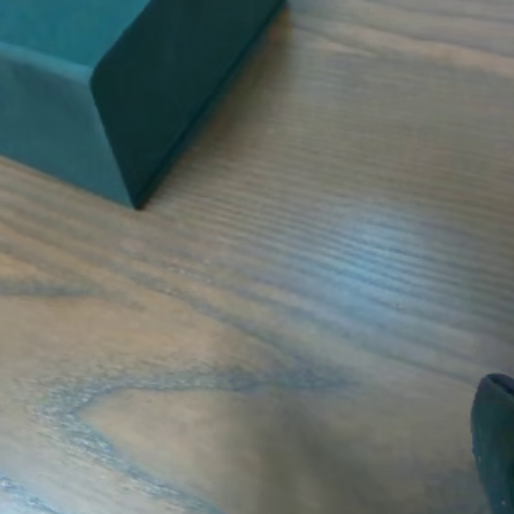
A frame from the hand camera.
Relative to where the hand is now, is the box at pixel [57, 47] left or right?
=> left
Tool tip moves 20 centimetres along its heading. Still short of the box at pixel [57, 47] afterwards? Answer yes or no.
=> no
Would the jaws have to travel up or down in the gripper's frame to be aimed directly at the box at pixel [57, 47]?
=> up
